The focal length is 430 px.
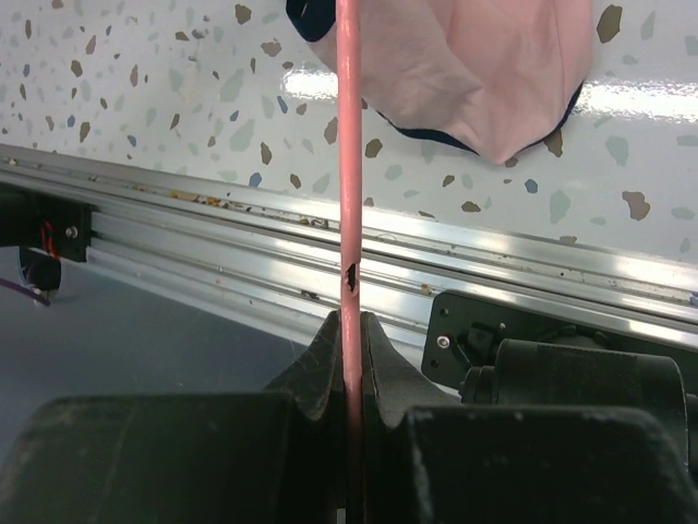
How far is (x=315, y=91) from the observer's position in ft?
1.129

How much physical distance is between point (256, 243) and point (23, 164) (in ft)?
1.268

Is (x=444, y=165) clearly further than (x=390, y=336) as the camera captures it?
No

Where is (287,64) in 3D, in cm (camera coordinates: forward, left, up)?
(35.2, 5.8, 16.8)

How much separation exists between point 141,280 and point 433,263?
32.4cm

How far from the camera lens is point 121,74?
0.438 m

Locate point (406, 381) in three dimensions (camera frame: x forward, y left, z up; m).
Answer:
(0.084, -0.010, -0.022)

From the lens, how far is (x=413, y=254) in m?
0.330

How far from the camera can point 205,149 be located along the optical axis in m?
0.403

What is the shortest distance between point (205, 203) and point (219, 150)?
0.180 ft

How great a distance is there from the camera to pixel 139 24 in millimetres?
418

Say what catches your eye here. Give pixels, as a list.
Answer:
- hanger rod (349, 164)
- pink underwear (469, 66)

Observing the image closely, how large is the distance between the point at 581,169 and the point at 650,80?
0.197 feet

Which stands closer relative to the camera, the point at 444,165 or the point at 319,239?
the point at 444,165

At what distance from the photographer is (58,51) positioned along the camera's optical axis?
0.477m

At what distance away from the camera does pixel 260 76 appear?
1.197 feet

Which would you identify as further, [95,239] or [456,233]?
[95,239]

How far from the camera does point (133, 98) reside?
436 mm
